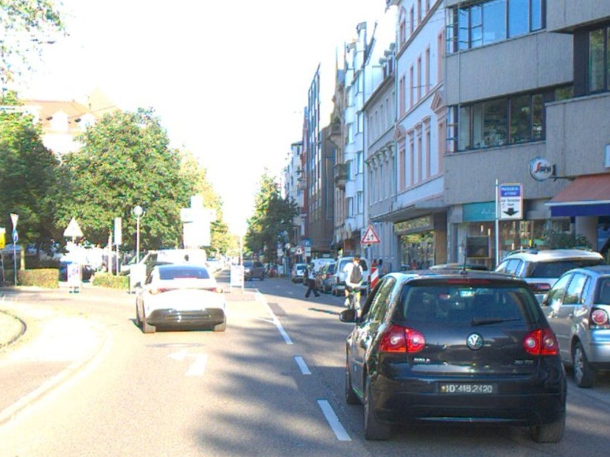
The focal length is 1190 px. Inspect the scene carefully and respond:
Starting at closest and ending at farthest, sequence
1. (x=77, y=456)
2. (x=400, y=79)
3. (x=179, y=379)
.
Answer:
1. (x=77, y=456)
2. (x=179, y=379)
3. (x=400, y=79)

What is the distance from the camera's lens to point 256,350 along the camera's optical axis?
66.3 feet

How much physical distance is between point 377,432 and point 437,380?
78cm

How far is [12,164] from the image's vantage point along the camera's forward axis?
76.5 meters

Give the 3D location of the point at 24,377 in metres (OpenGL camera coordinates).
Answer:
(-3.65, -1.84, -15.26)

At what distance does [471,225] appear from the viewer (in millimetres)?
50021

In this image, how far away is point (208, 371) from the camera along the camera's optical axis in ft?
54.8

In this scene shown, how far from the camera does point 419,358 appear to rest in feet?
31.9

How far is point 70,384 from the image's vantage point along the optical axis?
15193 mm

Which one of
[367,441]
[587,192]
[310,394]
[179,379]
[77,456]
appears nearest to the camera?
[77,456]

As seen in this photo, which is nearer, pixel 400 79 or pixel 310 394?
pixel 310 394

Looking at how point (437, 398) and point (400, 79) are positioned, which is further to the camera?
point (400, 79)

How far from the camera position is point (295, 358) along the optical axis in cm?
1900

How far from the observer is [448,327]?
9.72 m

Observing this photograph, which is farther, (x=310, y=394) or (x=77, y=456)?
(x=310, y=394)

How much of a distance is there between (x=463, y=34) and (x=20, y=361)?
35.8 metres

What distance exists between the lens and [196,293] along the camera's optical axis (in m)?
25.1

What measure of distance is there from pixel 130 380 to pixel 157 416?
3.68m

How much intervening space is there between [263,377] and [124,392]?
2.40 m

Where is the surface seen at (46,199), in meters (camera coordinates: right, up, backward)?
(-14.71, 1.56, -67.02)

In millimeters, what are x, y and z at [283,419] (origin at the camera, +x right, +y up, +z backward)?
(-215, -1799, -11699)

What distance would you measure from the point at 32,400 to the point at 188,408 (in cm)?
174

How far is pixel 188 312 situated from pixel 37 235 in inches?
2064
